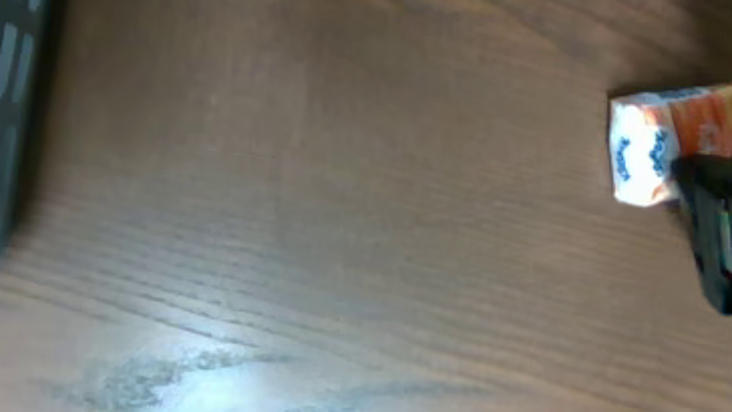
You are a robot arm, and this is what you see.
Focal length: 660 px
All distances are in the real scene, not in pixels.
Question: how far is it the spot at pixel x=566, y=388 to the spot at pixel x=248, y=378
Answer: Close to 171 mm.

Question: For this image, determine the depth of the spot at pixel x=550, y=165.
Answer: 340 mm or so.

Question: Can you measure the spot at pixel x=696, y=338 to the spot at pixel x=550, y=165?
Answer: About 132 mm.

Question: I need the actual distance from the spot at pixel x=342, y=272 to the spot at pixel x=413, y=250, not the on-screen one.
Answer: That's roughly 38 mm.

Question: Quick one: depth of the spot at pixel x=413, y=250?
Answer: 335 mm from the camera.

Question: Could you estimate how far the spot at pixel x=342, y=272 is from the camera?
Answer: 332 mm.

